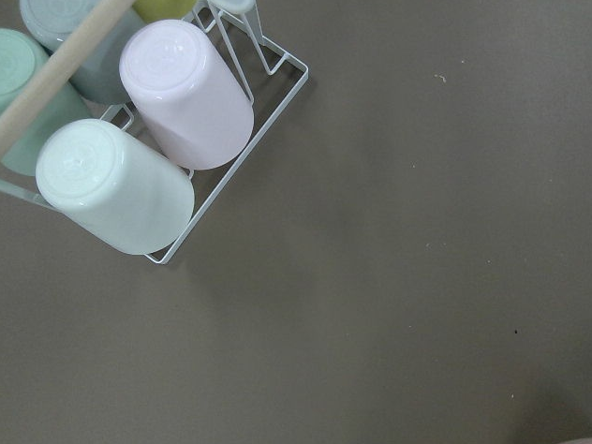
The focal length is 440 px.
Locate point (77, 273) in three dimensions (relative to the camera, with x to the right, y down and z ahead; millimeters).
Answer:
(-197, 47, 393)

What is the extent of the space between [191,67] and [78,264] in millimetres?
232

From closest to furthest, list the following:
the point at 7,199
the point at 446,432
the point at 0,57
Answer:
the point at 0,57 → the point at 446,432 → the point at 7,199

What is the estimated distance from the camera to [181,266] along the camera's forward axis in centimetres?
39.2

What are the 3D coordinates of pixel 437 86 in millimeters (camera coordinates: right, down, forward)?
(134, -128, 412)

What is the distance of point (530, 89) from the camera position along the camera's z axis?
410 mm

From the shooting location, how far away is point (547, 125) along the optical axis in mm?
404

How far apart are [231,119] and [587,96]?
1.115ft

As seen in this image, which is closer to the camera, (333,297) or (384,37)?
(333,297)

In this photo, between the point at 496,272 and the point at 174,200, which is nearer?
the point at 174,200

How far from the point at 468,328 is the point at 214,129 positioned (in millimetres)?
271

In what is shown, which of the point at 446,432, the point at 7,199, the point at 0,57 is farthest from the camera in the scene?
the point at 7,199

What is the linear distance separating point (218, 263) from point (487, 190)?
0.253 meters

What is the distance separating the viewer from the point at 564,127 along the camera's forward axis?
403mm

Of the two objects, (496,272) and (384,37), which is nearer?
(496,272)

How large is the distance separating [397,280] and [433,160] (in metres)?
0.115

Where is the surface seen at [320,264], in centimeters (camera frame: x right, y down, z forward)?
(2.2, 3.8, 39.0)

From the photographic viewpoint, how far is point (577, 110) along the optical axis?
406mm

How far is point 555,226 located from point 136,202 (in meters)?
0.354

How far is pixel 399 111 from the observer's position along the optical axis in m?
0.409

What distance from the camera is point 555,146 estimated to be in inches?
15.79

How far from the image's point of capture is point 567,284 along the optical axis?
38.3cm

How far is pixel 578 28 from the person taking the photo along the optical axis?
418 mm
